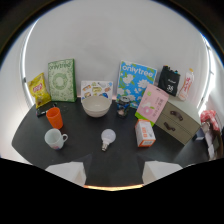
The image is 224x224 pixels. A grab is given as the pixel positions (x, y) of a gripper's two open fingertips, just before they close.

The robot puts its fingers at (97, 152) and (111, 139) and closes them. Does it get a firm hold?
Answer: No

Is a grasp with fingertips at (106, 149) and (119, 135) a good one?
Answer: No

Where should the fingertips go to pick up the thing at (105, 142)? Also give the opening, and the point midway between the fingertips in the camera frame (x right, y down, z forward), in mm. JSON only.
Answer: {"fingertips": [[99, 133], [116, 144]], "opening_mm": 87, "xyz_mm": [-18, 106, 346]}

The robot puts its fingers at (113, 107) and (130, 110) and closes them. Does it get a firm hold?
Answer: No

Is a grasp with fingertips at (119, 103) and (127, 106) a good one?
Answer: No

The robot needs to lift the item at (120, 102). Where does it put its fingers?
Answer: [[115, 102], [131, 105]]

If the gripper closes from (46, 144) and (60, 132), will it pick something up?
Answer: Yes

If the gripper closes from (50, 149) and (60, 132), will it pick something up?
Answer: Yes

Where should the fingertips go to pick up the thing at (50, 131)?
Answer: [[47, 145], [62, 134]]

